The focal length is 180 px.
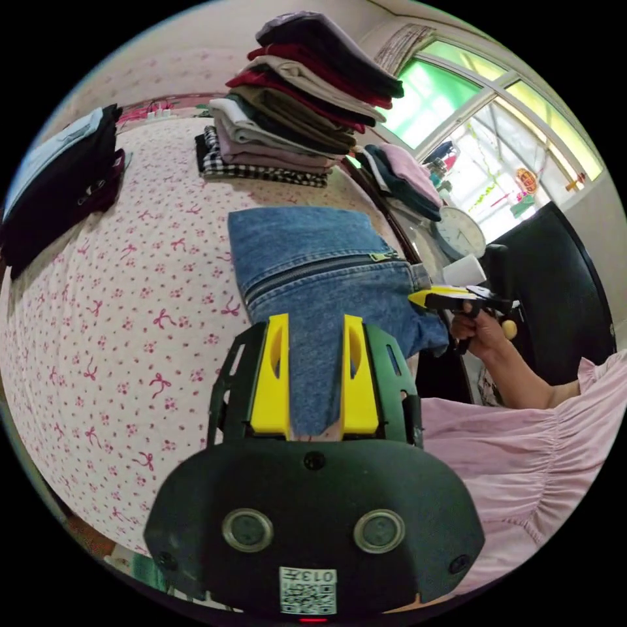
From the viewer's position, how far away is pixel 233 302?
28.4cm

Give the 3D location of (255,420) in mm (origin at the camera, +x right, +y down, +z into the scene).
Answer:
(-23, 39, 62)

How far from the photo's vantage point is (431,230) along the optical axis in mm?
820

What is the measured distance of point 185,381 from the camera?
21.3 centimetres

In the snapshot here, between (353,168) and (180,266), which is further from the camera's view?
(353,168)

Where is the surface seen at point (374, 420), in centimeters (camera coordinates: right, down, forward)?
(2.3, 4.0, 6.3)

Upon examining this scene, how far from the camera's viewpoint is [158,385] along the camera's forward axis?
193mm

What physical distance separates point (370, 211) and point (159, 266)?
69.8 cm

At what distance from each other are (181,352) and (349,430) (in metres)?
0.265

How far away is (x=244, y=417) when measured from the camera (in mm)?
62

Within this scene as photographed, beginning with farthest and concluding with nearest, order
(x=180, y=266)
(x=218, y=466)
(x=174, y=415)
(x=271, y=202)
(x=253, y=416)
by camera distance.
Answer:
(x=271, y=202) > (x=180, y=266) > (x=174, y=415) > (x=253, y=416) > (x=218, y=466)

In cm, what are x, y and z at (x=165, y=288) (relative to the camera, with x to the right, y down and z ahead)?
(-24.4, -4.8, 23.7)

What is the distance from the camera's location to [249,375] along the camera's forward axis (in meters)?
0.079

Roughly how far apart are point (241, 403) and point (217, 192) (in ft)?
1.564

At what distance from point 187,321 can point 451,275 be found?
2.857ft

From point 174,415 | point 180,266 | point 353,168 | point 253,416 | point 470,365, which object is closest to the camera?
point 253,416

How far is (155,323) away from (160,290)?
2.16 inches

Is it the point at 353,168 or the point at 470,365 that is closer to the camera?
the point at 470,365

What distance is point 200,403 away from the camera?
0.213m

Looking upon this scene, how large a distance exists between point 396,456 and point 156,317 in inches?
12.74

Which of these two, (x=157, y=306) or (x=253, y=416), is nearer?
(x=253, y=416)

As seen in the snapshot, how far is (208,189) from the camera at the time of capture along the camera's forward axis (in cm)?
33.1

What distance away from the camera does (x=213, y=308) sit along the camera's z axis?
26.5 cm
